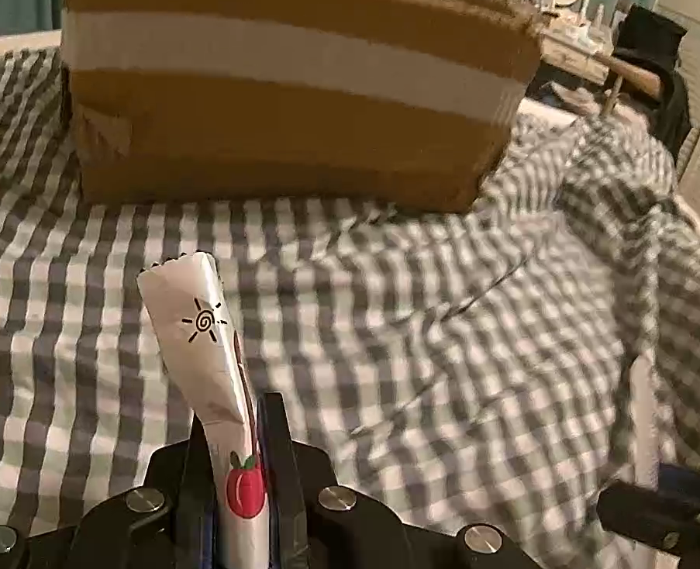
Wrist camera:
**Question:** Along the camera's viewing axis, how much farther is the point at x=102, y=194 than the point at x=67, y=40? Tell me briefly.
**Answer:** Close to 2.8 in.

**Question:** From where the camera sits, does the point at x=67, y=470 lie nearer than the point at x=531, y=487?
**Answer:** yes

**Question:** Check whether the distance from the camera to the point at x=314, y=365 exceeds 20 in.
**Answer:** no

**Question:** What distance separates the point at x=128, y=142 from the camera? Tell me briefly.
**Answer:** 8.7 in, roughly.

**Question:** Tell me the distance from the viewpoint to the point at x=1, y=201. Tell me briefly.
**Answer:** 8.6 in from the camera.

